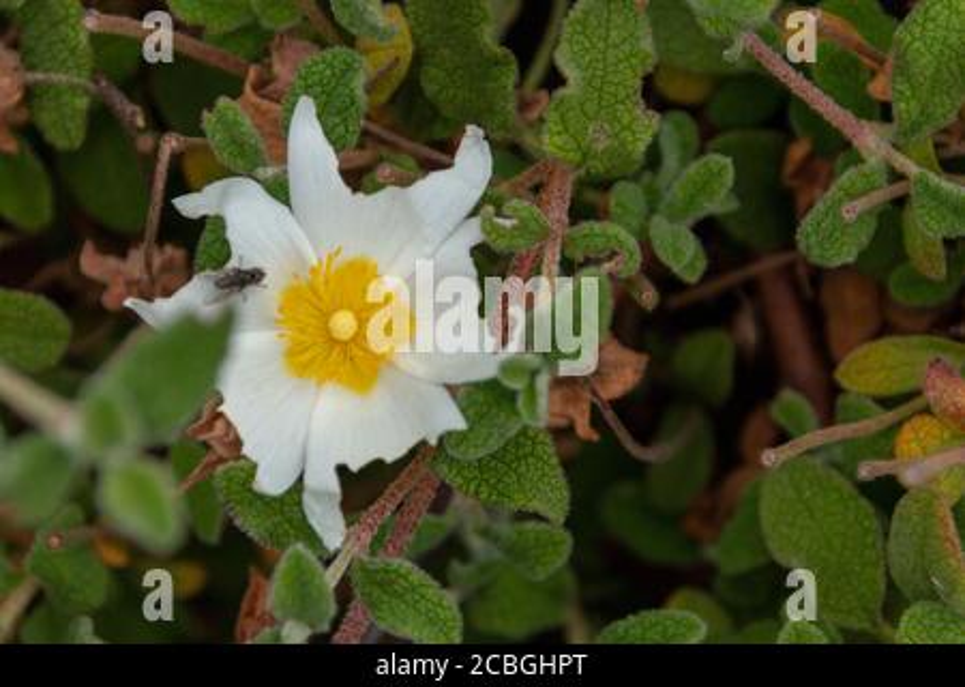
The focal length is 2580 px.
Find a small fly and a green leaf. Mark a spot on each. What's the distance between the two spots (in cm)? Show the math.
Small fly: at (236, 280), depth: about 26.9 cm
Green leaf: at (826, 539), depth: about 29.8 cm
Gap in the image plane: about 7.2 cm
Depth gap = 29.8 - 26.9 = 2.9 cm
Straight-line distance = sqrt(gap in the image plane^2 + depth gap^2) = sqrt(7.2^2 + 2.9^2) = 7.8 cm
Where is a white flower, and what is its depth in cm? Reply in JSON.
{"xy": [324, 316], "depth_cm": 27.2}
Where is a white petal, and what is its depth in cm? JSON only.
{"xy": [266, 408], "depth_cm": 26.8}
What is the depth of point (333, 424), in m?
0.27
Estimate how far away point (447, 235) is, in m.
0.27
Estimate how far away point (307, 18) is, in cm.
29.8
